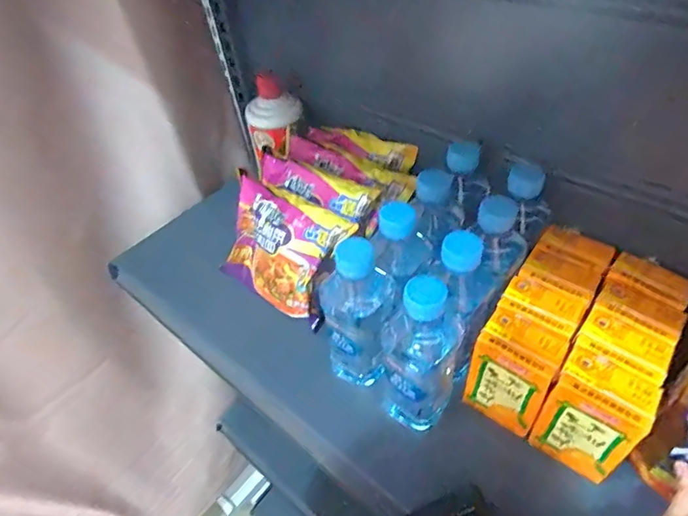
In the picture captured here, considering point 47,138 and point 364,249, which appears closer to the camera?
point 364,249

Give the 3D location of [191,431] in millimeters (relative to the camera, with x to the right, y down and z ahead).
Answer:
(-360, 409, 1074)

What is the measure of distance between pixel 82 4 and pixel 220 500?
1340 mm

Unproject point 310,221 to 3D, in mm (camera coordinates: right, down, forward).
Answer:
(-36, -40, 502)

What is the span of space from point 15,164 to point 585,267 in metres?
0.629

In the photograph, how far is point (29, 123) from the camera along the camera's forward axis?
0.498m

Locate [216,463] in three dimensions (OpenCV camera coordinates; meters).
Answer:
(-0.330, 0.531, 1.172)

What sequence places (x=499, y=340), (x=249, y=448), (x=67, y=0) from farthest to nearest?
(x=249, y=448), (x=67, y=0), (x=499, y=340)

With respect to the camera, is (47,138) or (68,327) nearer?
(47,138)

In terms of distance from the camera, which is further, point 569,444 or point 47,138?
point 47,138

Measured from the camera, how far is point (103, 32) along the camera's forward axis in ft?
1.650

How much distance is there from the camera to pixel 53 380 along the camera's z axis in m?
0.695

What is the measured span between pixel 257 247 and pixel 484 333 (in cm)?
28.7

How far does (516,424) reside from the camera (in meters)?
0.420

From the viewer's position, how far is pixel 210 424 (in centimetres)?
111.6

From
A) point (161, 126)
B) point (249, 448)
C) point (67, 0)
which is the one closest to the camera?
point (67, 0)

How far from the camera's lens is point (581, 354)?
0.367 meters

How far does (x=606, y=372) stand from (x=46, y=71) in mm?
591

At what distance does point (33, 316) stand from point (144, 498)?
2.032ft

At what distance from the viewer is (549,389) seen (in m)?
0.371

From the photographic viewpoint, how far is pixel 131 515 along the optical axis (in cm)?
101.8

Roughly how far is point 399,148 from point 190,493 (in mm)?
1032

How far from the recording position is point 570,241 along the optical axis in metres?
0.456
